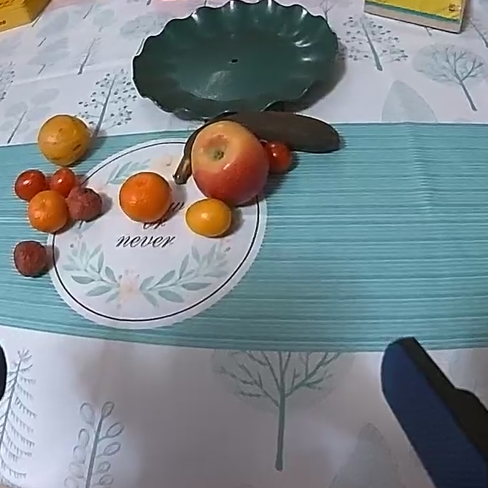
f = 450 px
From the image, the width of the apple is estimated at 0.066 meters.
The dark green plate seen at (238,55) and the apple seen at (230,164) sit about 0.221 meters from each other.
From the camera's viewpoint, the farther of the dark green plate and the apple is the dark green plate.
